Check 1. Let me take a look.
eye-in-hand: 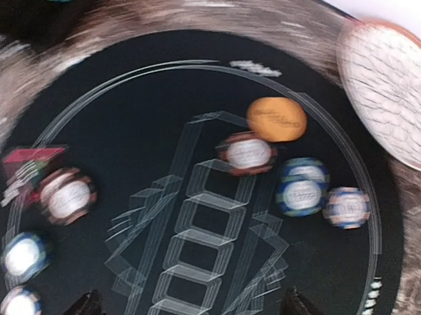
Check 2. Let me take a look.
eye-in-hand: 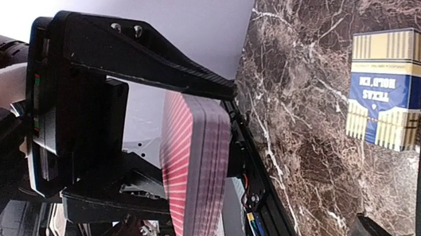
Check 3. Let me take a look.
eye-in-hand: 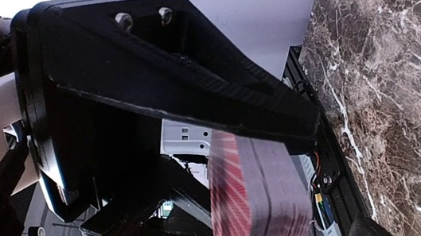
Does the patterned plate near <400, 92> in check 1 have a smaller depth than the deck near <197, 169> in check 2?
No
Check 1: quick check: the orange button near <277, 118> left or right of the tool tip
right
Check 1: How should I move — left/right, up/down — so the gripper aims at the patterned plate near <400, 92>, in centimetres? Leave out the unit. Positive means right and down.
[27.3, -5.0]
